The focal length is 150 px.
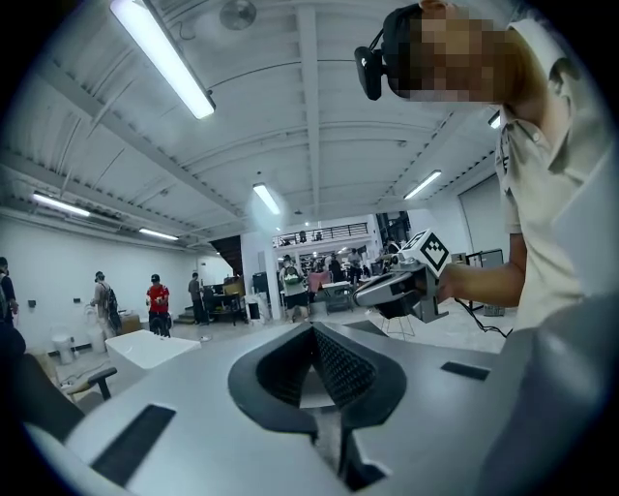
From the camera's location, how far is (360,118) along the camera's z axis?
52.26 inches

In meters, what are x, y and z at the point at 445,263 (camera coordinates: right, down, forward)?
(0.240, 0.024, 0.202)

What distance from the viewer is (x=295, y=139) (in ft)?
5.270

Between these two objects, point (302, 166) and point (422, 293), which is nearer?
point (422, 293)

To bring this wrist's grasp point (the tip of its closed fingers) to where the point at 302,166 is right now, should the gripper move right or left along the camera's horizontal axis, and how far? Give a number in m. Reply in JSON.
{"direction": "left", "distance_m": 0.124}

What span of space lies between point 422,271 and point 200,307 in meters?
5.068

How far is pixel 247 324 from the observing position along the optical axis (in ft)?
11.699

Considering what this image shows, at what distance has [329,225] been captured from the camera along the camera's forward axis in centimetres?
507.2

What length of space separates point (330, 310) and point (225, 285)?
10.504 feet

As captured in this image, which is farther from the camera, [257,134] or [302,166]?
[302,166]

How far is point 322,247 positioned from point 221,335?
3.884m

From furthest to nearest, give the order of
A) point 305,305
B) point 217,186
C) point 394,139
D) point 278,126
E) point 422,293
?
point 305,305 → point 217,186 → point 394,139 → point 278,126 → point 422,293

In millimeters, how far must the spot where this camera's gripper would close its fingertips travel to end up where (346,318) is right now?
3571

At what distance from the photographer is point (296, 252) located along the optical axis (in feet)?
16.324

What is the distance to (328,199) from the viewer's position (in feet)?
11.332

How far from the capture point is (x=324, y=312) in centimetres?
391.5

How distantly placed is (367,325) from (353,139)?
2.206 meters

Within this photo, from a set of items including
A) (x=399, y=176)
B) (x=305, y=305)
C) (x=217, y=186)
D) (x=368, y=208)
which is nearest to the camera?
(x=217, y=186)

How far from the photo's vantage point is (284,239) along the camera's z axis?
5044 millimetres

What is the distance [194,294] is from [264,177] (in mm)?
3868

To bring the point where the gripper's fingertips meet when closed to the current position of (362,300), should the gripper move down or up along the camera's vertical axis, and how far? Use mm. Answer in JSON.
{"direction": "down", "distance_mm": 33}

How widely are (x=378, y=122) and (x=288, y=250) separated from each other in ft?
13.954

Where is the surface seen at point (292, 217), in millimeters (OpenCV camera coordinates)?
(-490, -928, 4143)

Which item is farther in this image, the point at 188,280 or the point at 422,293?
the point at 188,280

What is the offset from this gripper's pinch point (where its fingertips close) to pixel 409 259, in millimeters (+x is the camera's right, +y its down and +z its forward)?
(178, -35, 130)

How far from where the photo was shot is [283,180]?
2476 millimetres

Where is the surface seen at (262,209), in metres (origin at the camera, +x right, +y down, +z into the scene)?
(-1.186, -1.006, 3.518)
